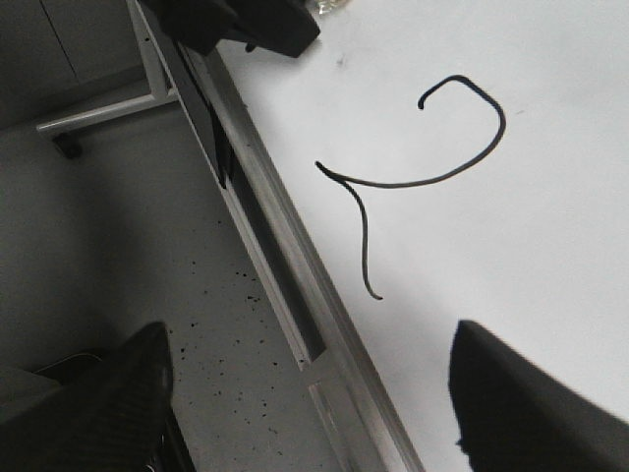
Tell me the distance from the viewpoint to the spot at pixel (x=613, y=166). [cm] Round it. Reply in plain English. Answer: Around 19 cm.
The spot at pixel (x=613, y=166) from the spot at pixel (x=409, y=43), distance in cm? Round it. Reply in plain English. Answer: ~11 cm
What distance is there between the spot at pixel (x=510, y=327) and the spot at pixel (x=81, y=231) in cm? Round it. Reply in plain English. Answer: They're about 114 cm apart.
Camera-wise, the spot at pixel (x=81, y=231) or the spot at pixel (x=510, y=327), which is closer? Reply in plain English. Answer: I'd say the spot at pixel (x=510, y=327).
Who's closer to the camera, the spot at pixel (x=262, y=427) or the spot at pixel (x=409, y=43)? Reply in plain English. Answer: The spot at pixel (x=409, y=43) is in front.
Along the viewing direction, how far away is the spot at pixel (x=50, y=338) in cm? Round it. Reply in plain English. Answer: The spot at pixel (x=50, y=338) sits about 105 cm away.
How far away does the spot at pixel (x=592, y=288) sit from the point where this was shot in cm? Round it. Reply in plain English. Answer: I'd estimate 19 cm.
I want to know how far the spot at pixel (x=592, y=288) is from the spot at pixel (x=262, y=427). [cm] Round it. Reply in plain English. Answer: About 95 cm, straight-line.
